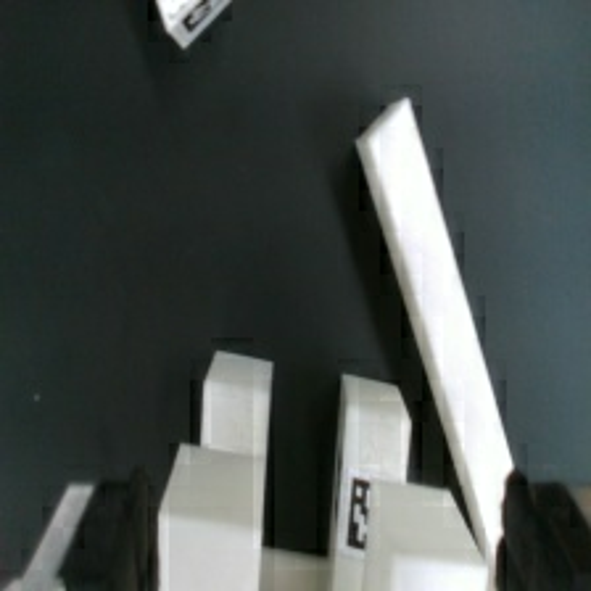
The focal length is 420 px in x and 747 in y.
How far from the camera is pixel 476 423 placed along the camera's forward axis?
0.653 feet

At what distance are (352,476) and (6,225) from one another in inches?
7.26

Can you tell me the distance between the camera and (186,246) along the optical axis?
8.41 inches

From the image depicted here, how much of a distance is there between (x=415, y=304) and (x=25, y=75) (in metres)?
0.198

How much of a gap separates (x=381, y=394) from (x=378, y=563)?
8.0 centimetres

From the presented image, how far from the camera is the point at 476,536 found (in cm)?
22.9

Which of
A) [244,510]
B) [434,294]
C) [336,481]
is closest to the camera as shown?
[244,510]

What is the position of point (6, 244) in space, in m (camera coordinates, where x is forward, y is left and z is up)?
(0.209, 0.147, 0.013)

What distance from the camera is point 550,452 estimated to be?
0.234 m

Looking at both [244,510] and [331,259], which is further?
[331,259]

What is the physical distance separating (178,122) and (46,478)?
0.420 ft

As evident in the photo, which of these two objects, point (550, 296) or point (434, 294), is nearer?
point (434, 294)

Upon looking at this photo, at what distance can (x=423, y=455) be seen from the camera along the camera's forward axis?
23.0 cm

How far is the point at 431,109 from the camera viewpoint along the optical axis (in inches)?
8.38

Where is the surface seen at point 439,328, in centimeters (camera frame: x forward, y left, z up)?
(19.4, -6.5, -1.0)

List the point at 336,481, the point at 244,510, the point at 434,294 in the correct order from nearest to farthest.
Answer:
the point at 244,510, the point at 434,294, the point at 336,481

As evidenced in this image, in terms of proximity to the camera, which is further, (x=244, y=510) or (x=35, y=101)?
(x=35, y=101)

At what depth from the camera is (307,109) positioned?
0.210 metres

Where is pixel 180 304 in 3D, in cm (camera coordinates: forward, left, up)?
(21.6, 6.2, -0.4)

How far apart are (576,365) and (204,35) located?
0.221 meters

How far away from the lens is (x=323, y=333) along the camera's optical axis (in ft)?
0.727

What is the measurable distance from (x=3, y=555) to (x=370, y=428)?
0.201 m

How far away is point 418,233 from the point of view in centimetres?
19.0
